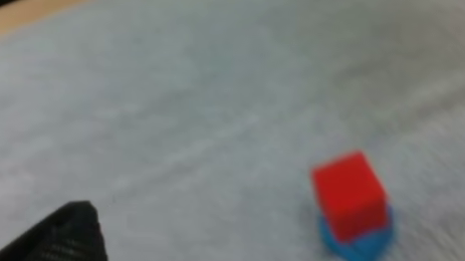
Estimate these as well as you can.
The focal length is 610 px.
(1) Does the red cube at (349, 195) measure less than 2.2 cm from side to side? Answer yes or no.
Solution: No.
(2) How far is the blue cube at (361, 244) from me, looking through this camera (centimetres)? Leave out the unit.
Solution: 40.3
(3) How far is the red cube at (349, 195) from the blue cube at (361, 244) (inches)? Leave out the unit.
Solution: 1.5
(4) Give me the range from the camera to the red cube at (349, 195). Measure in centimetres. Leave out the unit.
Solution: 38.8
